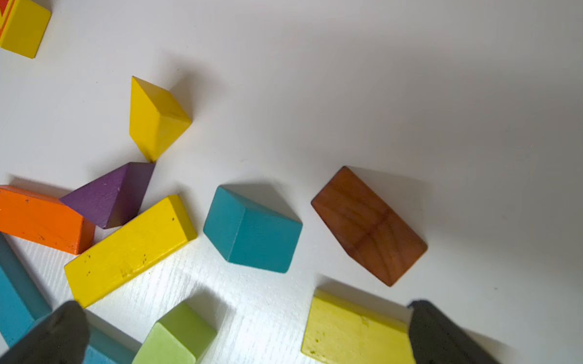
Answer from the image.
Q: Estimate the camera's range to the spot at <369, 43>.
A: Close to 196 millimetres.
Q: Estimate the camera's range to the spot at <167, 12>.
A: Close to 211 millimetres.
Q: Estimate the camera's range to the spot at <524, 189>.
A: Close to 189 millimetres.
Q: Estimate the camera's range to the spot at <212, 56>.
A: Close to 207 millimetres.
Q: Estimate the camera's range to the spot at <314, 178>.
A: Close to 201 millimetres.
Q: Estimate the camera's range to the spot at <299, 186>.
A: Close to 202 millimetres.
